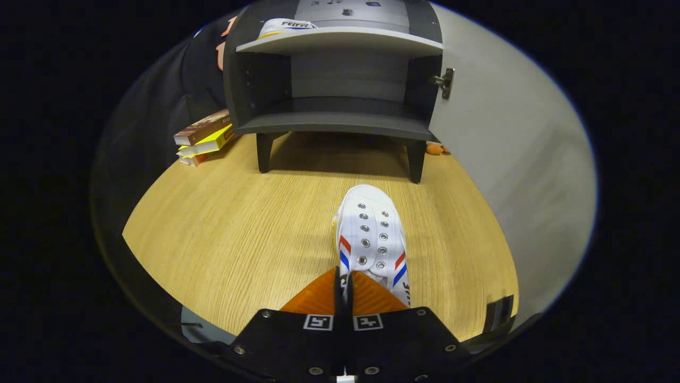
How far is it from the surface at (371, 150) over to the surface at (357, 160)?
Options: 4 cm | 6 cm
Answer:
6 cm
How far is it from the shoe at pixel (372, 237) over to the cabinet at pixel (340, 125)?
Options: 40 cm | 19 cm | 28 cm | 59 cm
Answer:
19 cm
How far is it from the surface at (300, 173) over to the surface at (426, 209)?
Options: 12 cm | 6 cm | 25 cm | 53 cm
Answer:
25 cm
